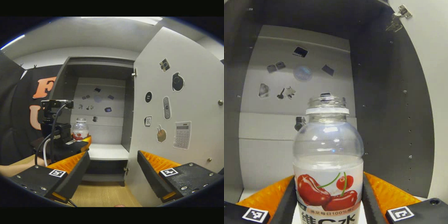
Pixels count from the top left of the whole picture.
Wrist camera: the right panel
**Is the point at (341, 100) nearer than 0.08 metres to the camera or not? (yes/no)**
no

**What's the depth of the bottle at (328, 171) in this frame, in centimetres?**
Estimated at 9.6 centimetres.

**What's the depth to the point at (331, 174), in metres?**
Close to 0.096 metres.

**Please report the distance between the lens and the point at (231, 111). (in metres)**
I'd say 0.240 metres.

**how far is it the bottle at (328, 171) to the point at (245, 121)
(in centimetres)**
roughly 32.9 centimetres

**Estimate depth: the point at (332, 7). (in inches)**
Around 12.9 inches.

